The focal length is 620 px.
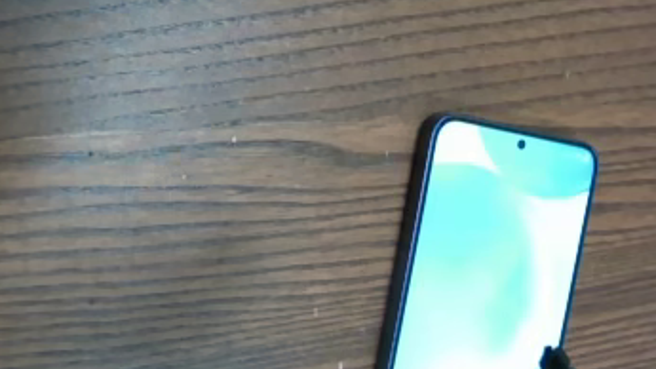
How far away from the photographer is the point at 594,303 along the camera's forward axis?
269 millimetres

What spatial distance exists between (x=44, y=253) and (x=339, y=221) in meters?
0.094

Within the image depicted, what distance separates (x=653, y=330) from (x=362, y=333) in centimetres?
14.4

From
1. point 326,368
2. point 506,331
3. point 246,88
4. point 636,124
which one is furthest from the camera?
point 636,124

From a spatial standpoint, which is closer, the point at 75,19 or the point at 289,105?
the point at 75,19

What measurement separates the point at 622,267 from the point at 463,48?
4.76 inches

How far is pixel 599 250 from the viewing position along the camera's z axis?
26.7 centimetres

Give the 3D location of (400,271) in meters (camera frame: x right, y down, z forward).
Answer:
(0.024, 0.030, 0.219)

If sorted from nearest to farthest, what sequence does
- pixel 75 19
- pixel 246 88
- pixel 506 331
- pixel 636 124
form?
pixel 75 19 < pixel 246 88 < pixel 506 331 < pixel 636 124

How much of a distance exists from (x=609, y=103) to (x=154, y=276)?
0.189 m

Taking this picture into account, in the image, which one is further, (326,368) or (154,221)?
(326,368)

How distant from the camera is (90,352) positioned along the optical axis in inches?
6.95

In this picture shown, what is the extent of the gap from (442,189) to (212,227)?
0.080 metres

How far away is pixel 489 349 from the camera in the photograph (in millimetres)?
235

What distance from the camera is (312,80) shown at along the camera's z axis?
0.654 feet

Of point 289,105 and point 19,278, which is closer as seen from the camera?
point 19,278

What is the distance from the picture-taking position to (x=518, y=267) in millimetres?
236

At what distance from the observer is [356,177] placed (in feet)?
0.693

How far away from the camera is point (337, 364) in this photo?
0.216 meters

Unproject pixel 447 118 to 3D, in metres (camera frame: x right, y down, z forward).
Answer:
(0.039, -0.022, 0.215)

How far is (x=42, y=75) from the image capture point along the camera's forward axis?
0.530ft

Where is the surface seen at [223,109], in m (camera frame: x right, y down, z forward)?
(-0.032, -0.023, 0.187)

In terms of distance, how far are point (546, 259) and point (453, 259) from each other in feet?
0.134
